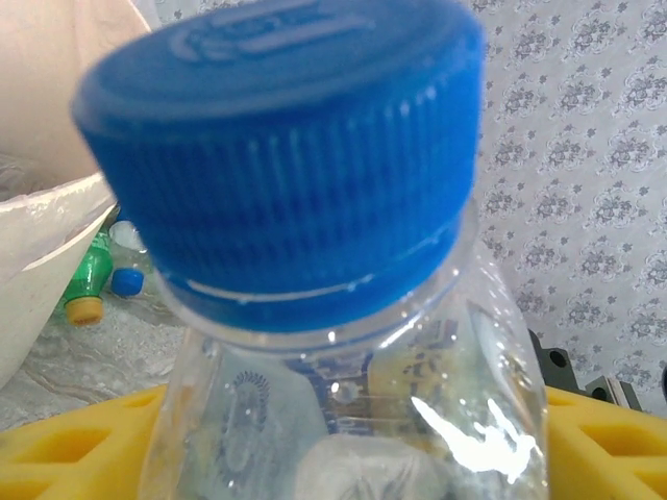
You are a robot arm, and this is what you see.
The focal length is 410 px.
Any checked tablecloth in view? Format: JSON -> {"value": false}
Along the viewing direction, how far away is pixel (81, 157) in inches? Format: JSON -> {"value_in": 11.9}
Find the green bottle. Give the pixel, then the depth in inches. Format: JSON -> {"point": [89, 273], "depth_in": 15.7}
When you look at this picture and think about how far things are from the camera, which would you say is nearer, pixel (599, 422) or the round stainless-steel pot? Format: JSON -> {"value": null}
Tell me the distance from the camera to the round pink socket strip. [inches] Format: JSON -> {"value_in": null}
